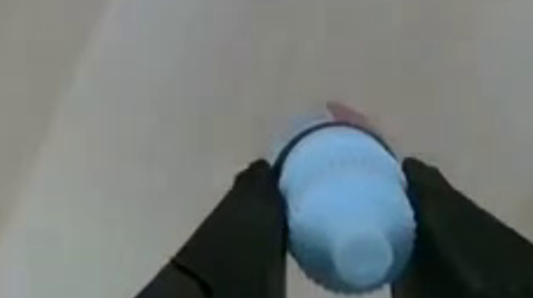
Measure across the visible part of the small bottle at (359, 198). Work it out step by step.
True size ≈ 1.5 cm
Endpoints: (285, 212), (405, 191)
Size in the image = √((405 - 285)² + (212 - 191)²) = 122 px
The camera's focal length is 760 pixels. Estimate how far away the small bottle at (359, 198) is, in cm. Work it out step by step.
Distance = focal length · true size / size in the image = 760 · 1.5 / 122 = 9.3 cm
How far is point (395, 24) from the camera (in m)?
0.152
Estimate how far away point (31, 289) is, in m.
0.158
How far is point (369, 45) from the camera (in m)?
0.153
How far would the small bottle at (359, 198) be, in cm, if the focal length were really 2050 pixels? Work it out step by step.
Distance = focal length · true size / size in the image = 2050 · 1.5 / 122 = 25.2 cm
